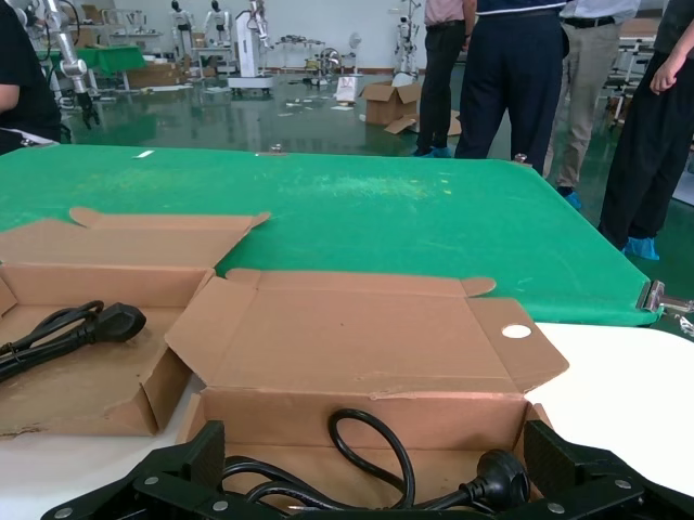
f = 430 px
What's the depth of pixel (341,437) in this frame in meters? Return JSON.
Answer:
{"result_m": 0.325}
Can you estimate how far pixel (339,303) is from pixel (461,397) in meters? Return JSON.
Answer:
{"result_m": 0.166}
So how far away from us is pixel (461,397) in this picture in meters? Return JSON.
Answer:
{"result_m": 0.309}
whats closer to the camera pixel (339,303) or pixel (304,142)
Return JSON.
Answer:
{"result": "pixel (339,303)"}
